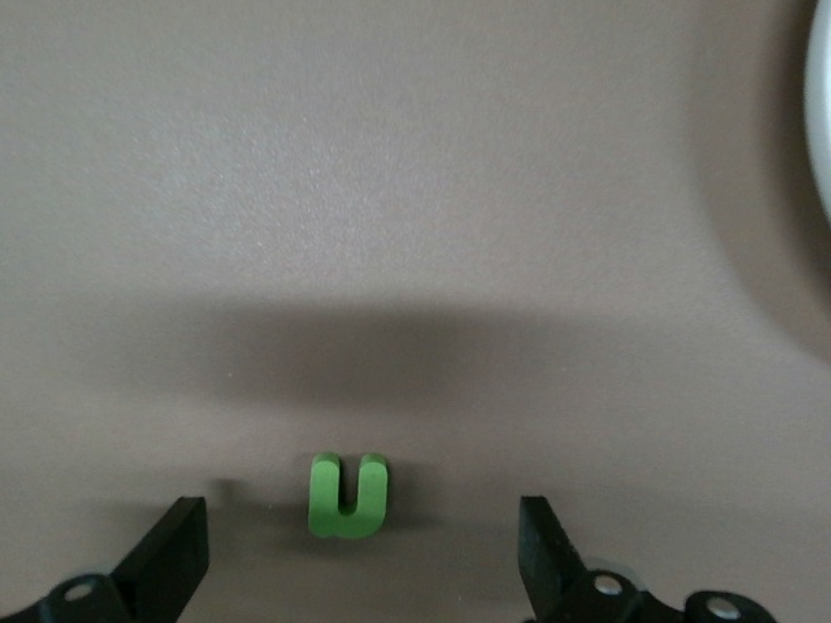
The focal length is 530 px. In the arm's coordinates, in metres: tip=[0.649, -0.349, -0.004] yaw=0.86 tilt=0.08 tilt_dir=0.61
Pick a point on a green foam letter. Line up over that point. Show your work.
Green foam letter: pixel (358, 519)
Spot straight below the gripper: (363, 506)
Gap right in the image ≈ -0.002 m
Gap up in the image ≈ -0.003 m
Image right, in the arm's axes = (cos(yaw), sin(yaw)) = (cos(0.86), sin(0.86)) = (0.652, 0.758)
Image up, in the arm's axes = (-sin(yaw), cos(yaw)) = (-0.758, 0.652)
Move = gap right × image right + gap up × image up = -0.002 × (0.652, 0.758) + (-0.003) × (-0.758, 0.652) = (0.001, -0.003) m
New position = tip + move = (0.649, -0.349) + (0.001, -0.003) = (0.650, -0.352) m
Distance to move = √(0.001² + (-0.003)²) = 0.003 m
Already lined up (within 0.02 m)? 0.003 < 0.02, so yes
